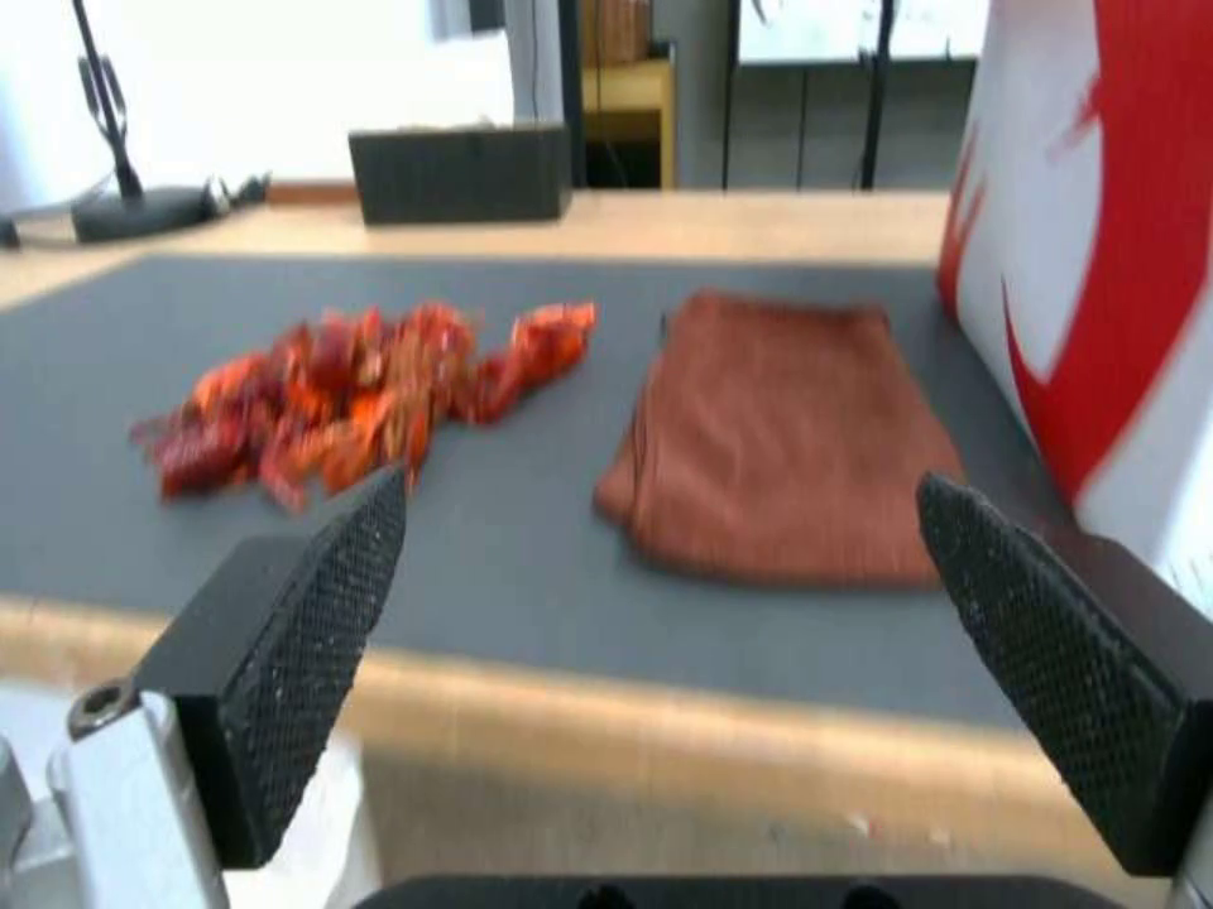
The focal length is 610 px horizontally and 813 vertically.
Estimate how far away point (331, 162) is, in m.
0.81
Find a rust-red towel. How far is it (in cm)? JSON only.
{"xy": [784, 431], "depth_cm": 27.9}
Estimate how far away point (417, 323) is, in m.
0.36
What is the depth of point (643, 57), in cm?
218.3
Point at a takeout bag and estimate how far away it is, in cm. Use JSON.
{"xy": [1113, 254], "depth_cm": 21.1}
